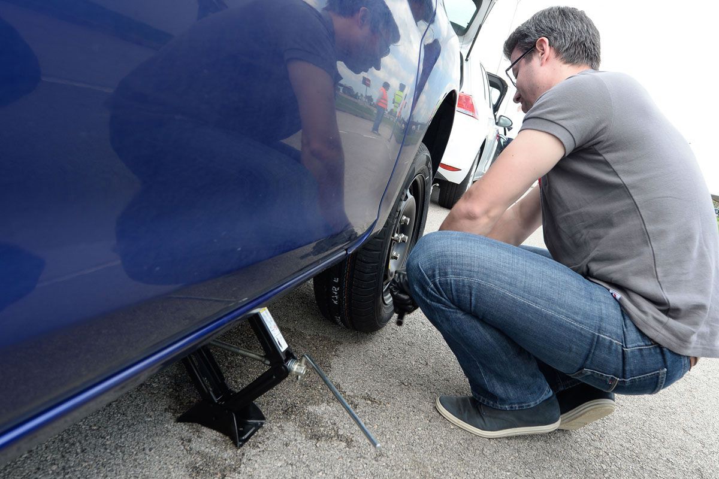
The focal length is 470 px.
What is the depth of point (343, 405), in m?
1.132
